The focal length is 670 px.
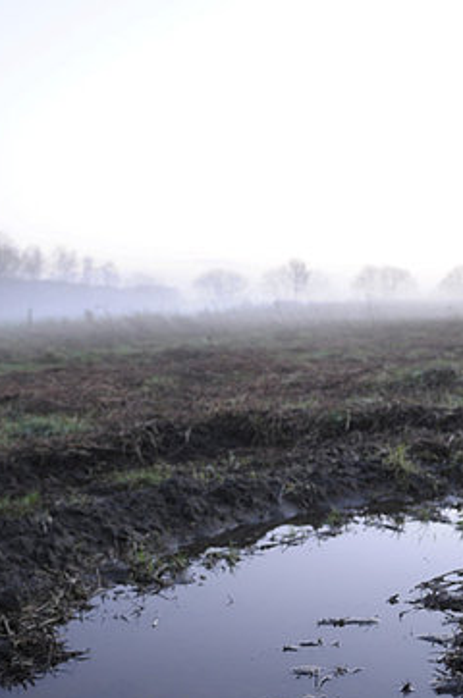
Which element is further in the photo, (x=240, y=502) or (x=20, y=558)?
(x=240, y=502)

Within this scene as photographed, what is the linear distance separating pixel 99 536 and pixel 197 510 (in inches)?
46.3

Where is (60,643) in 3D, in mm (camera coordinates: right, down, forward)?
(-1211, 2095, 4698)

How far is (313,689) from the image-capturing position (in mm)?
3901

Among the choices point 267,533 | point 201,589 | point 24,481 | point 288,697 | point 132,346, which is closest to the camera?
point 288,697

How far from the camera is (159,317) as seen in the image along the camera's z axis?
68.7 metres

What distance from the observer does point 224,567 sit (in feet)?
19.7

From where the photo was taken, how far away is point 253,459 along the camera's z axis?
897cm

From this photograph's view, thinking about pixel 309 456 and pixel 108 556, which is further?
pixel 309 456

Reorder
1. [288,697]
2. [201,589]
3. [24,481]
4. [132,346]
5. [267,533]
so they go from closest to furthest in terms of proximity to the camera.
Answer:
1. [288,697]
2. [201,589]
3. [267,533]
4. [24,481]
5. [132,346]

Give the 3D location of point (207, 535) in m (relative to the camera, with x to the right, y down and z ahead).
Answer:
(-0.25, 1.94, 6.87)

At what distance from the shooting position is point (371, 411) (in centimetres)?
1084

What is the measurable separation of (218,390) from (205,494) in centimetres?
719

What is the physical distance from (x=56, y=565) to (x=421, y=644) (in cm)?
324

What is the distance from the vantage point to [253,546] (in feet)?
21.3

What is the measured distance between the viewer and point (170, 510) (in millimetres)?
7171

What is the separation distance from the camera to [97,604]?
530cm

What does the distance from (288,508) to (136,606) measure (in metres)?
2.64

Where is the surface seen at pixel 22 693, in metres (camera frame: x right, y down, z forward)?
(-1.32, 2.17, 4.16)

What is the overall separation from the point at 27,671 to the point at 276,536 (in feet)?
9.75

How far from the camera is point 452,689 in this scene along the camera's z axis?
382 cm

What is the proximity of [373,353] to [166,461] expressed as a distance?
14818 millimetres

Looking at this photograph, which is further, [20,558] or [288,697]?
[20,558]
